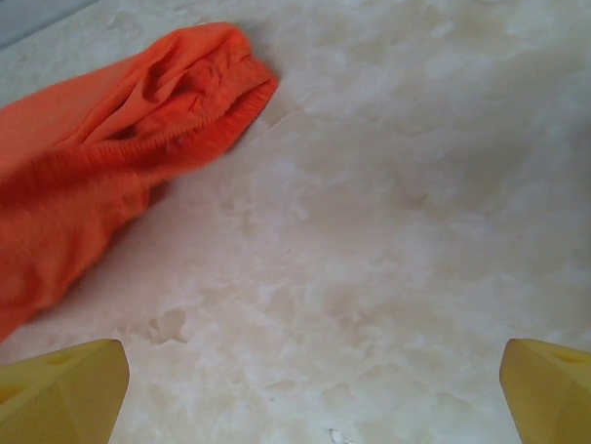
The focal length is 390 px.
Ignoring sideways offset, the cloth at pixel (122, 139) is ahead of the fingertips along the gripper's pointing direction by 25 centimeters.
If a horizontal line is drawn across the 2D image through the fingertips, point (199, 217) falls above it.
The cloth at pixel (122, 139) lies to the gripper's left.
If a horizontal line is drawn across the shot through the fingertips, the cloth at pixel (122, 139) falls above it.
